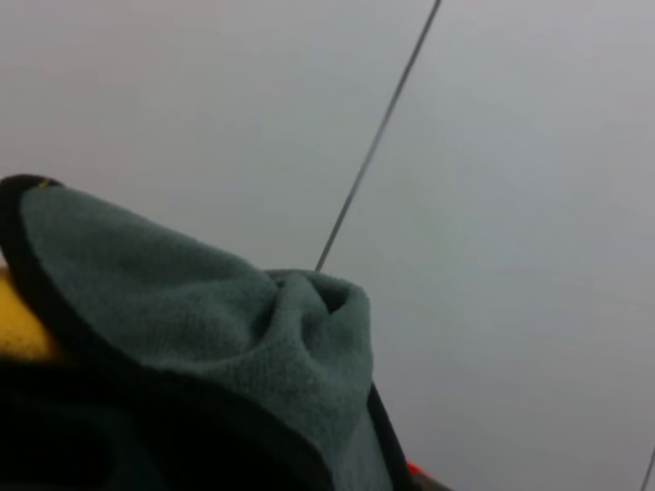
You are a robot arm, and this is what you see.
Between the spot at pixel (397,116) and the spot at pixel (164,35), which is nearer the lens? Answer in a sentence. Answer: The spot at pixel (164,35) is closer to the camera.
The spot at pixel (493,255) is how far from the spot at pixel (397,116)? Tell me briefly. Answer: Around 5.5 inches.
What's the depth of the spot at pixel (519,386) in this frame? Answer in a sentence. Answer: Its depth is about 20.4 inches.
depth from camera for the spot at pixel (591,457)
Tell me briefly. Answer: Approximately 21.6 inches.
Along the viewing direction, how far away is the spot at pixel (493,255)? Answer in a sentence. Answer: The spot at pixel (493,255) sits about 20.2 inches away.
